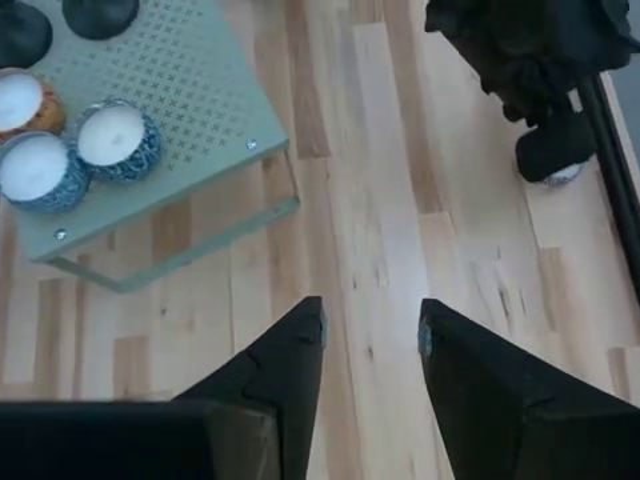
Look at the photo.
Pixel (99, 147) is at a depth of 33.1 centimeters.
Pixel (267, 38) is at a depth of 57.2 centimeters.
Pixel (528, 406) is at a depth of 5.8 centimeters.
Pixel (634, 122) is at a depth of 145.2 centimeters.
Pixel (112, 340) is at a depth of 48.0 centimeters.
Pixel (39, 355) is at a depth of 47.8 centimeters.
